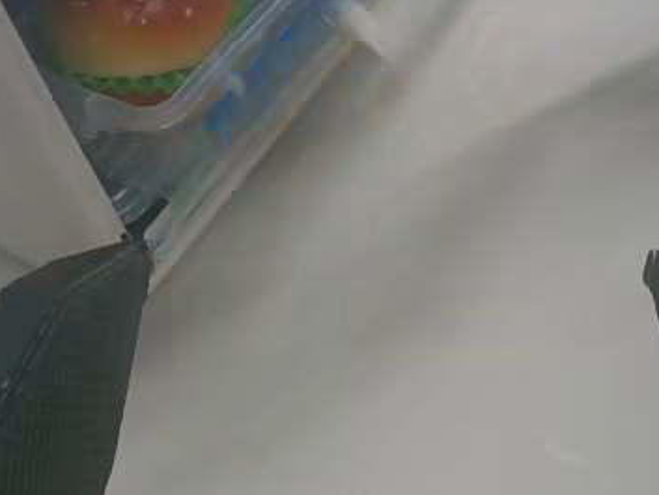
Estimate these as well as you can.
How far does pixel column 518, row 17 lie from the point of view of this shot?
About 0.418 meters.
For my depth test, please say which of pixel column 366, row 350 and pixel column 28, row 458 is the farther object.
Pixel column 366, row 350.
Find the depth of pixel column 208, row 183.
About 0.319 meters.
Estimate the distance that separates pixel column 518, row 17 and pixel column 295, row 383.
About 0.252 meters.
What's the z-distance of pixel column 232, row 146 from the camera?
About 0.325 meters.
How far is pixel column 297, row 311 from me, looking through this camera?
About 0.324 meters.
